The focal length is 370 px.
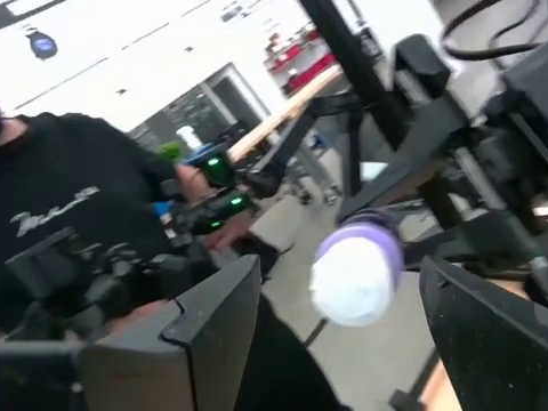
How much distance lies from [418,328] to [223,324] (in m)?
1.92

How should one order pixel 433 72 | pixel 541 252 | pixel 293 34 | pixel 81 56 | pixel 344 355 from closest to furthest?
pixel 541 252 < pixel 433 72 < pixel 344 355 < pixel 81 56 < pixel 293 34

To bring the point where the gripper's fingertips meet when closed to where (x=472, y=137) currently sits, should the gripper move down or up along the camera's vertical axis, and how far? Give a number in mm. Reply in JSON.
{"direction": "up", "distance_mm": 57}

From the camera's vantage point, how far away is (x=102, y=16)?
4.05 m

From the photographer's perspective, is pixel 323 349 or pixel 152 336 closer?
pixel 152 336

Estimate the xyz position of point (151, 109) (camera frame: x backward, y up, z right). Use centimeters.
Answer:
(-419.8, 105.9, -133.4)

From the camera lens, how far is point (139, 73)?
163.66 inches

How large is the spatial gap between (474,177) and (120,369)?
20.2 centimetres

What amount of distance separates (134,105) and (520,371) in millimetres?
4508

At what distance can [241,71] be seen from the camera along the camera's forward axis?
14.716 feet

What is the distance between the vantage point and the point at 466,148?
7.91 inches

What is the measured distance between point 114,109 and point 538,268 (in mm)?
4448

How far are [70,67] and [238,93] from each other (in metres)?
1.71

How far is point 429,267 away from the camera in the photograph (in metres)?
0.10

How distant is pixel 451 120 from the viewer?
0.636 ft

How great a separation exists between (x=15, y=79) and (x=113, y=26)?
1085 mm

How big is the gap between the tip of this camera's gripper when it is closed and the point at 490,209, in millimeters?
122

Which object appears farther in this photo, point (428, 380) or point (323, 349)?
point (323, 349)

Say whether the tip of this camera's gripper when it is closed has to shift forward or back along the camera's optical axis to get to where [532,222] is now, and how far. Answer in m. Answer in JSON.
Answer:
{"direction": "forward", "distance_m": 0.072}

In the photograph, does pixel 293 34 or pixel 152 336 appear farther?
pixel 293 34

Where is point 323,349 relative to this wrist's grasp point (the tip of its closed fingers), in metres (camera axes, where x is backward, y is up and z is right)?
(-2.029, -0.823, 0.273)

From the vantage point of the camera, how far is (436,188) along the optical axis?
55.4 centimetres

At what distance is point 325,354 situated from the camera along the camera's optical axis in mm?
2085

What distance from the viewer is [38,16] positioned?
3868mm

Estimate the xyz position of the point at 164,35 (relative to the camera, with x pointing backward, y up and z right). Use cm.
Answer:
(-423.8, 188.8, -120.1)

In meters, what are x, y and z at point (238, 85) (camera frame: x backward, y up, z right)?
(-4.343, 1.393, -0.404)

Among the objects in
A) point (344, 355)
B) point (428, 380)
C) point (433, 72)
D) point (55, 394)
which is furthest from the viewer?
point (344, 355)
